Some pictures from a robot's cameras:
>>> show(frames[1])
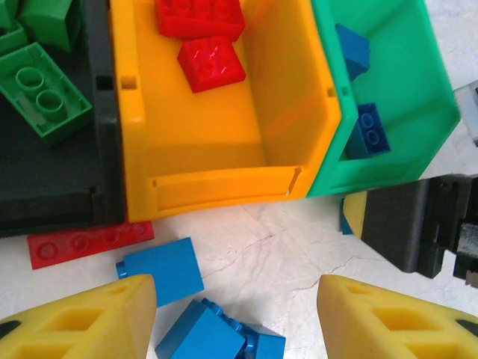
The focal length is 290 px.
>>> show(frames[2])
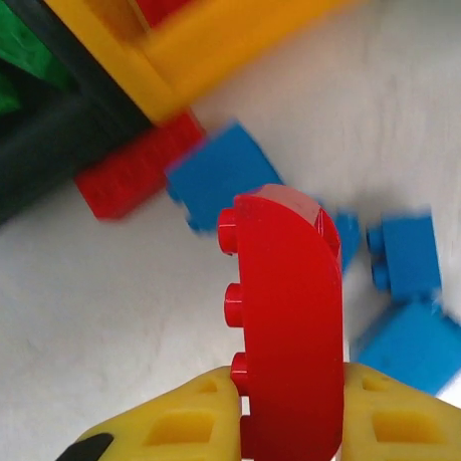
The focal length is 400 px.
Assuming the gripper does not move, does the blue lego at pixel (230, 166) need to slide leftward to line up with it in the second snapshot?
Nope

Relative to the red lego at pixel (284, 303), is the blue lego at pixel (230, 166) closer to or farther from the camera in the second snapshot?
Farther

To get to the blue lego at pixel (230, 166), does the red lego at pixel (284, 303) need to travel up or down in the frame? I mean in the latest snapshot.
Up

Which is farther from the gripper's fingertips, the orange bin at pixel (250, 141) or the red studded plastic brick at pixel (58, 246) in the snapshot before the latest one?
The orange bin

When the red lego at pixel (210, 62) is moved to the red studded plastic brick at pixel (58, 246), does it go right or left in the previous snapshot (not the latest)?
Left

